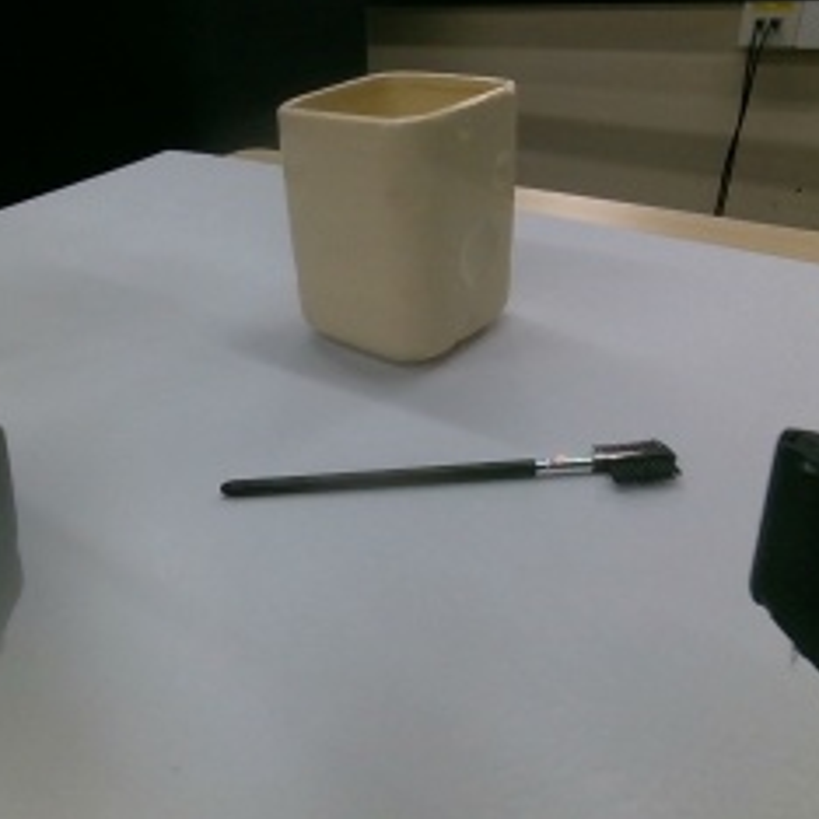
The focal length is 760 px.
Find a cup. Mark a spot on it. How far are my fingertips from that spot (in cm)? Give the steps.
Where the fingertips would meet: pixel (373, 459), depth ≈ 11.2 cm
Cup: pixel (397, 211), depth ≈ 29.8 cm
Ahead = object depth - fingertip depth = 29.8 - 11.2 = 18.6 cm
Right of the fingertips ≈ 2.4 cm
Down from the fingertips ≈ -8.3 cm
Total distance = √(ahead² + right² + down²) = √(18.6² + 2.4² + (-8.3)²) = 20.5 cm
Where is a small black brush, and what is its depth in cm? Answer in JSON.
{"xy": [449, 474], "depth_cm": 27.4}
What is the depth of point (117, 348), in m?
0.389
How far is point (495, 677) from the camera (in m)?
0.204
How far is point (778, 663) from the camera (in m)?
0.198
